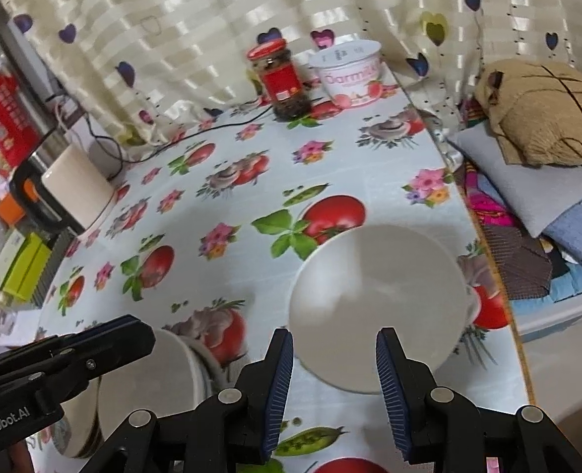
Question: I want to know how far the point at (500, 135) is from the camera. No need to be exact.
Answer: Approx. 44 centimetres.

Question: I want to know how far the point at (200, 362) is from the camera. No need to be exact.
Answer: Approx. 19 centimetres.

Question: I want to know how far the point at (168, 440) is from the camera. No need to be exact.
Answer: Approx. 6 centimetres.

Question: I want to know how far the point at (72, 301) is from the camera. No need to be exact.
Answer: Approx. 45 centimetres.

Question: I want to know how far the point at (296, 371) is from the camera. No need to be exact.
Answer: Approx. 22 centimetres.

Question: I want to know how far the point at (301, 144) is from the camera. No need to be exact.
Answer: Approx. 42 centimetres.

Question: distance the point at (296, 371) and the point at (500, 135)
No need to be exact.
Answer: Approx. 52 centimetres.

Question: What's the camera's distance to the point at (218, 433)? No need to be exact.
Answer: Approx. 6 centimetres.

